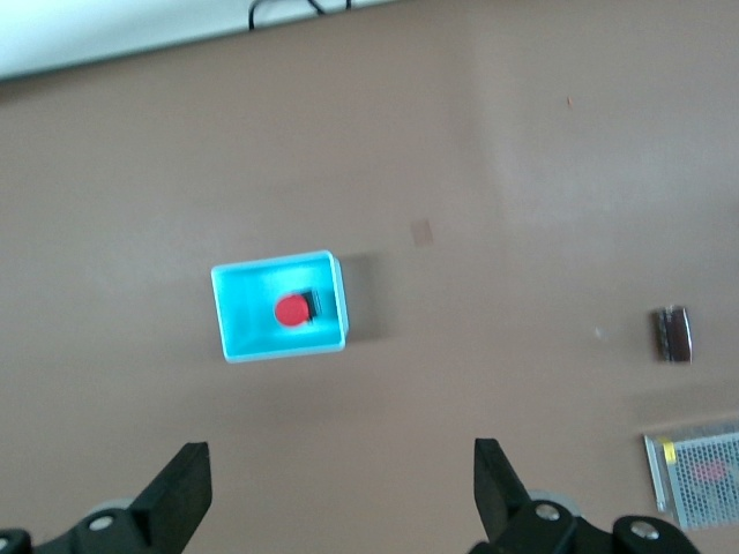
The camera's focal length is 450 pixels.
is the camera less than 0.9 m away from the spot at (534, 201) yes
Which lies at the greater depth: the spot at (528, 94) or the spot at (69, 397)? spot at (69, 397)
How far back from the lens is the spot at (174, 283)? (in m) 0.600
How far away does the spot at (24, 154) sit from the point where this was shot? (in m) 0.611
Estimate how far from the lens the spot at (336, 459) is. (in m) 0.591
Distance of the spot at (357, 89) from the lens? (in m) 0.556
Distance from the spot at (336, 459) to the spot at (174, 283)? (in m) 0.320
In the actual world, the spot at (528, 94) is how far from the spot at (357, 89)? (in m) 0.208
